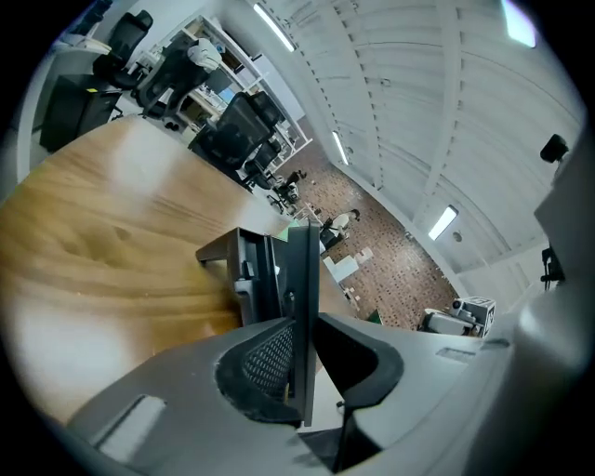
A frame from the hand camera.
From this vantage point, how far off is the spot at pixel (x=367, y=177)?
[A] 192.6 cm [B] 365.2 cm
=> B
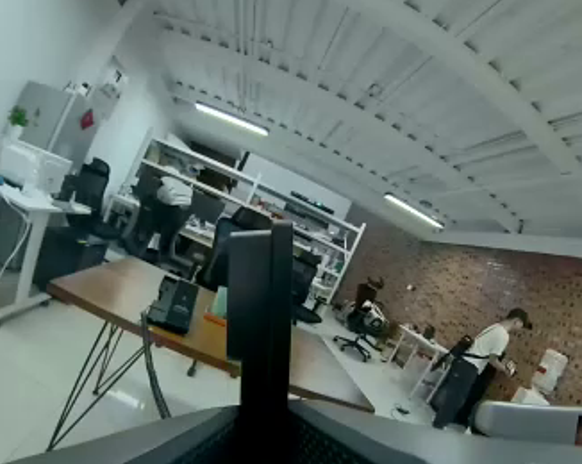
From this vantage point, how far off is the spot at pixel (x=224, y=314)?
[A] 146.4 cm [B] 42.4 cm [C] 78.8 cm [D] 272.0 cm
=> C
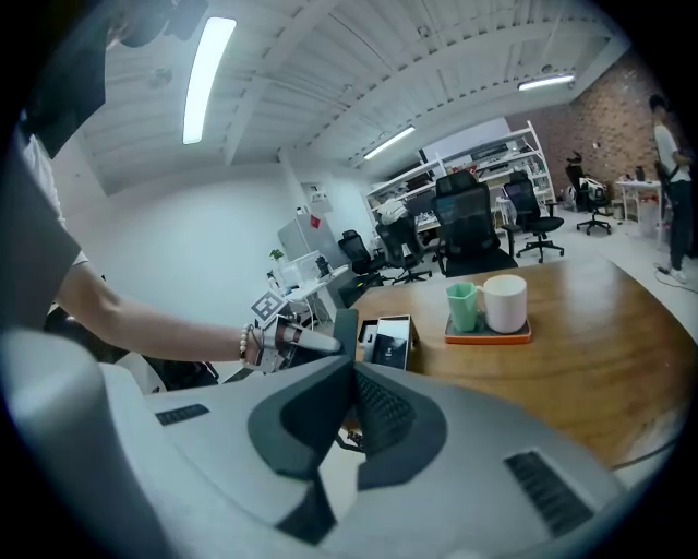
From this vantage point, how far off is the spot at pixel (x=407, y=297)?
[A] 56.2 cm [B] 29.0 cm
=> A
